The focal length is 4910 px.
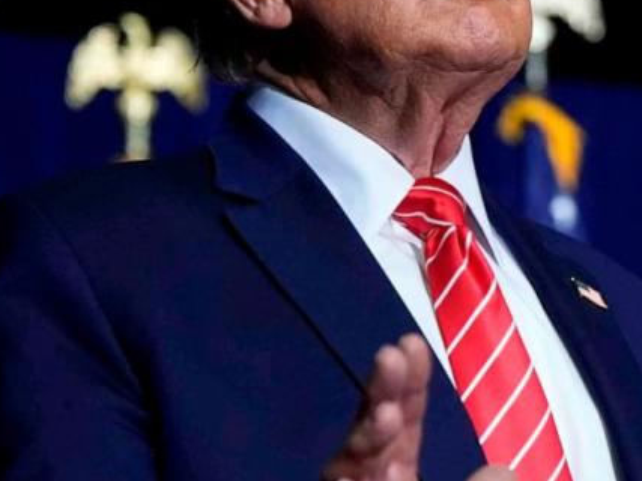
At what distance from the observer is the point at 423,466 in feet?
9.94

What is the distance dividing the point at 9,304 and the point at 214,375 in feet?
0.48

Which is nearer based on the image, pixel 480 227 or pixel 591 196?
pixel 480 227

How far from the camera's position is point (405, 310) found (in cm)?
327

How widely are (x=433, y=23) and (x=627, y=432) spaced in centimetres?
44

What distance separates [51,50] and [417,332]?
842 centimetres

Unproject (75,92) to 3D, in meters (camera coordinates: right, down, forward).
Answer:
(-0.57, -0.35, 11.49)

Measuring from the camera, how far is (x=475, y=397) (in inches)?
130

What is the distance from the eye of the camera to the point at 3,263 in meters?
3.23

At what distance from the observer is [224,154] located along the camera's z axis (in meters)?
3.51

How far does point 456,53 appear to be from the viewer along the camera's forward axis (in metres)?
3.69

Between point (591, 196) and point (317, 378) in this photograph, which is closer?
point (317, 378)

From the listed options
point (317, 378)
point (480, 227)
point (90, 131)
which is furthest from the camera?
point (90, 131)

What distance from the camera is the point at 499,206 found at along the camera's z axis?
3.87m

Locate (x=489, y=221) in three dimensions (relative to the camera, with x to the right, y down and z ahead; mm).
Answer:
(130, -15, 3797)

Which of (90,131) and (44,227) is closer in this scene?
(44,227)

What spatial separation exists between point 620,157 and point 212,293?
9.33 meters

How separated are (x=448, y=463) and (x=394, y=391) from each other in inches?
22.9

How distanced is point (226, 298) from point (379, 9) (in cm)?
54

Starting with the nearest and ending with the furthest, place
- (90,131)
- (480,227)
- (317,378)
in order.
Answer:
(317,378)
(480,227)
(90,131)

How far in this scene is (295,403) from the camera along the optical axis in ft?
10.3

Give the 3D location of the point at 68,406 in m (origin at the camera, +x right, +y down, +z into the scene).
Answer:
(-0.16, 0.10, 3.05)

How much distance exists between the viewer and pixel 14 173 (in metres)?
11.5
